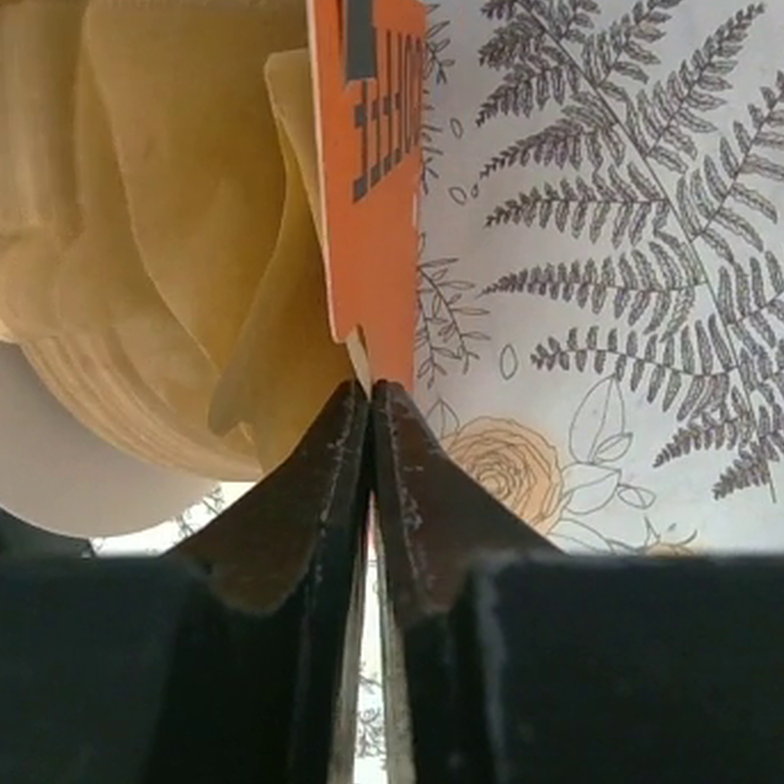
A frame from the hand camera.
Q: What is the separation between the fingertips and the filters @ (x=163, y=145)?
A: 0.053 m.
